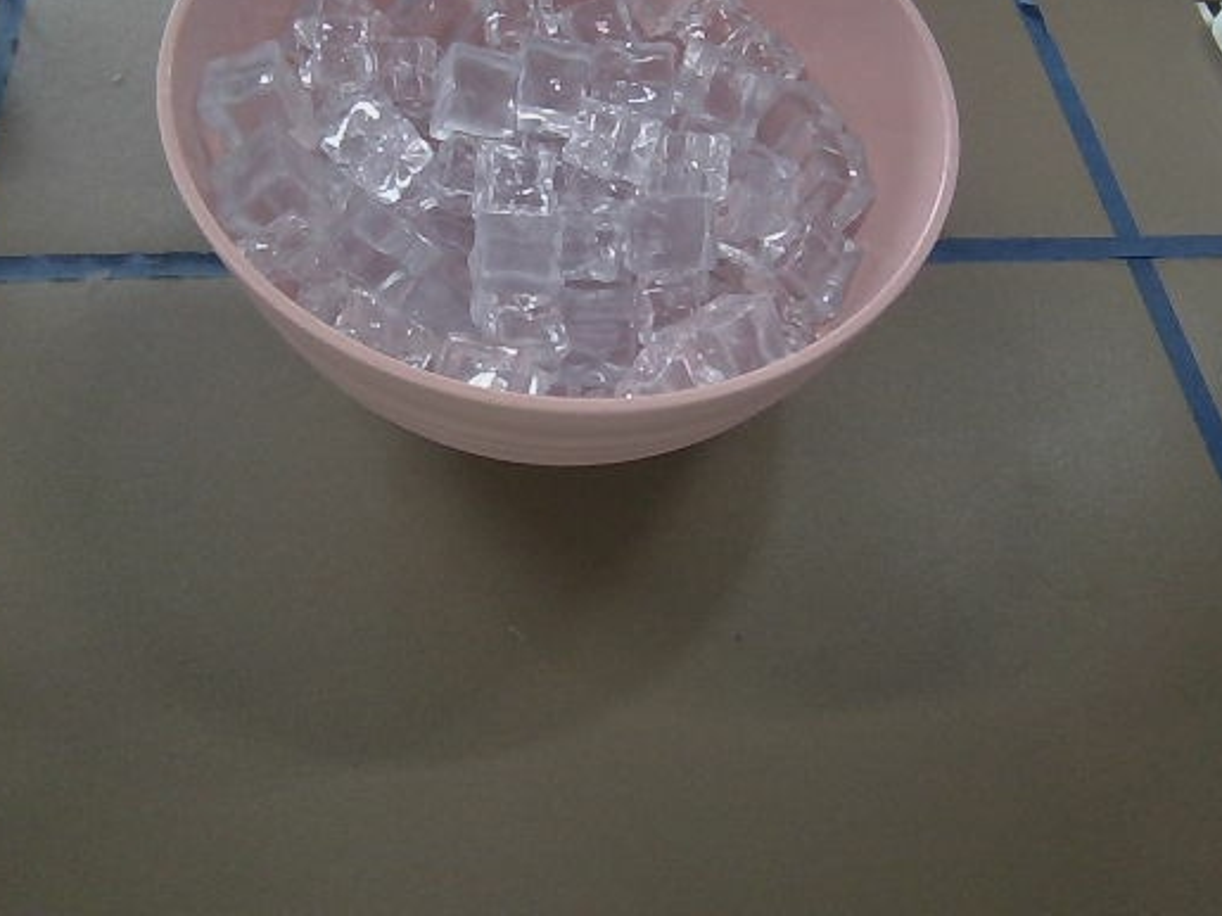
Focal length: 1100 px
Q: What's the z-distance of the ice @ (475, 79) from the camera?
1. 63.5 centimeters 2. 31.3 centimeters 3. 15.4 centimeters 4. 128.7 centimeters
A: 2
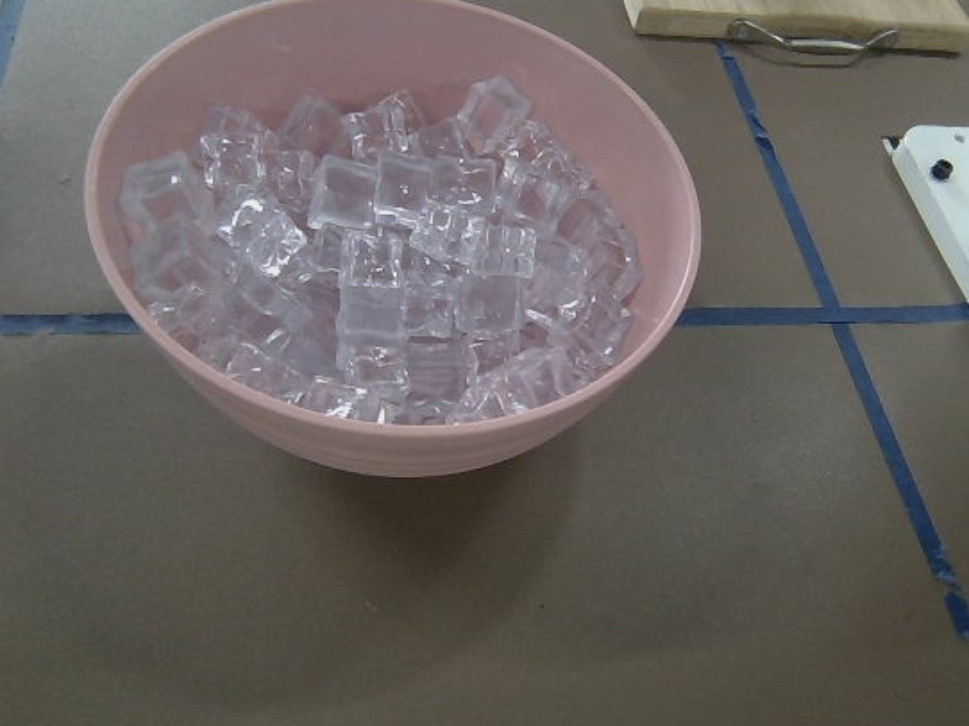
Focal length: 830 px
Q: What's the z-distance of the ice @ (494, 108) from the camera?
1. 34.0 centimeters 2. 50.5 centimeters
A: 1
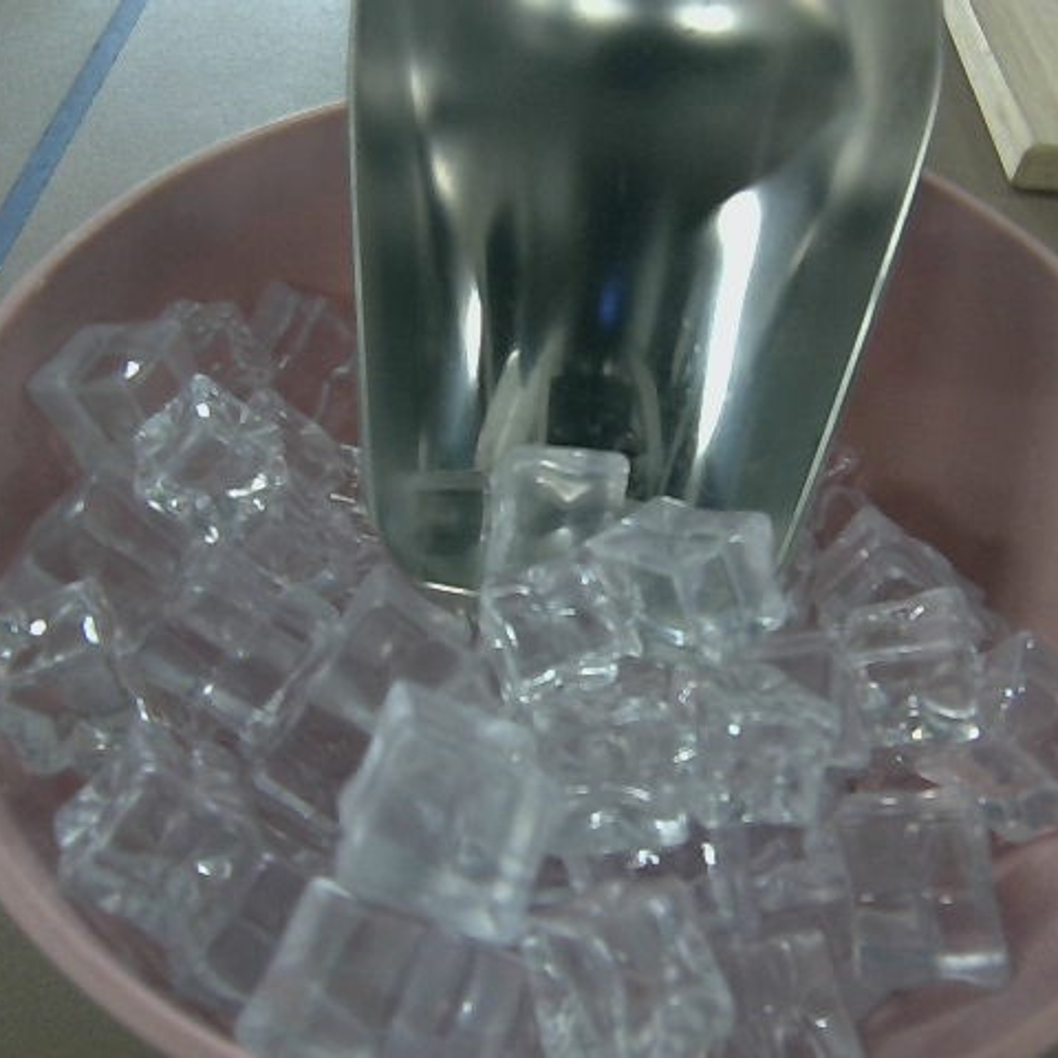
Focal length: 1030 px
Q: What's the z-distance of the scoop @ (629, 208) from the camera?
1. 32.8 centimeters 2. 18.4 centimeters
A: 2
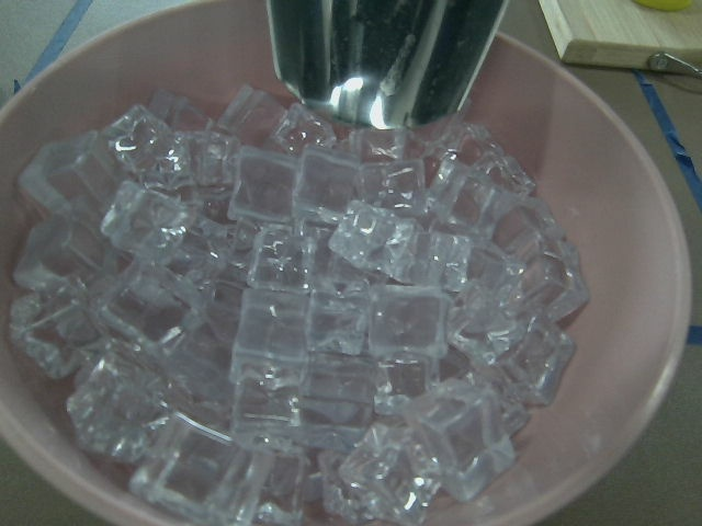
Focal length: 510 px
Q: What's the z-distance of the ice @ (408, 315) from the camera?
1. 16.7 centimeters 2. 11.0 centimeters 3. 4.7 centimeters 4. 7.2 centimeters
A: 1
